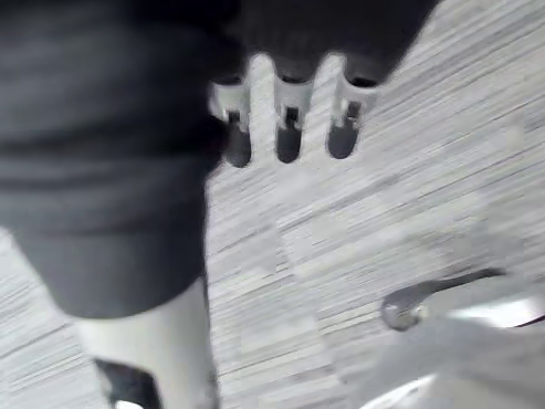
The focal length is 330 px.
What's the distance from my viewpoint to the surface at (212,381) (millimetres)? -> 91 mm.
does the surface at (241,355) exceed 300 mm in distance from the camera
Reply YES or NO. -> YES.
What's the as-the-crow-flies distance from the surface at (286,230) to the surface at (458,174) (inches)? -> 11.2 in.
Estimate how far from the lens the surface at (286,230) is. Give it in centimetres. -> 60.2 cm.
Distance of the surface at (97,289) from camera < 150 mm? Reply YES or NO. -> YES.
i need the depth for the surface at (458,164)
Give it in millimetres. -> 490 mm.
